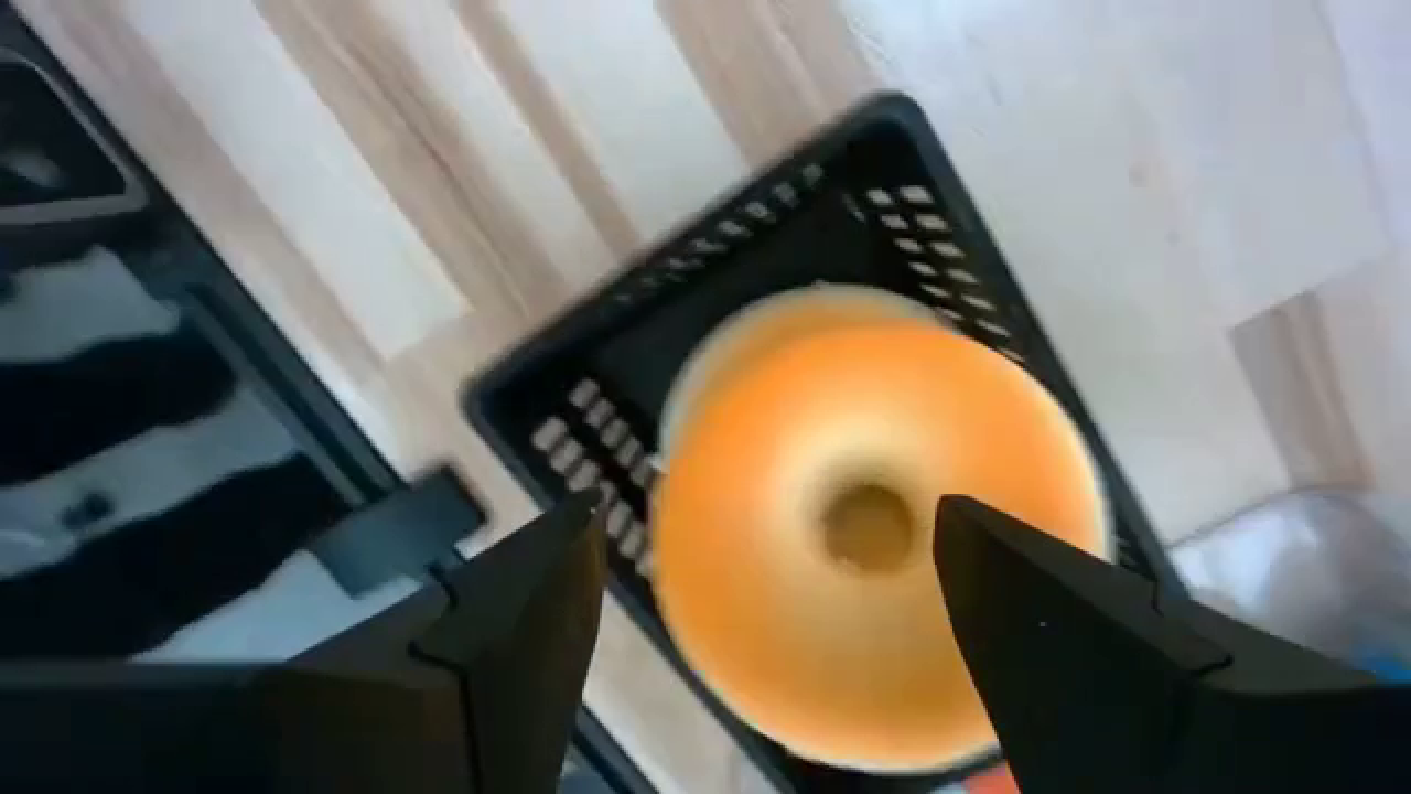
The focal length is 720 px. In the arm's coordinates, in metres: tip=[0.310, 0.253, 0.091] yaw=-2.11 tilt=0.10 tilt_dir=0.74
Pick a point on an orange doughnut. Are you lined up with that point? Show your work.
Orange doughnut: at (871, 541)
Going straight down, the gripper lands at: (775, 498)
Error right in the picture ≈ 0.016 m
Error up in the picture ≈ -0.008 m
Picture right, in the arm's axes = (cos(yaw), sin(yaw)) = (cos(-2.11), sin(-2.11)) = (-0.513, -0.858)
Picture up, in the arm's axes = (-sin(yaw), cos(yaw)) = (0.858, -0.513)
Move = error right × picture right + error up × picture up = 0.016 × (-0.513, -0.858) + (-0.008) × (0.858, -0.513) = (-0.015, -0.010) m
Target = tip + move = (0.310, 0.253) + (-0.015, -0.010) = (0.295, 0.243) m
Distance to move = √((-0.015)² + (-0.010)²) = 0.018 m
Lined up (within 0.02 m)? 0.018 < 0.02, so yes
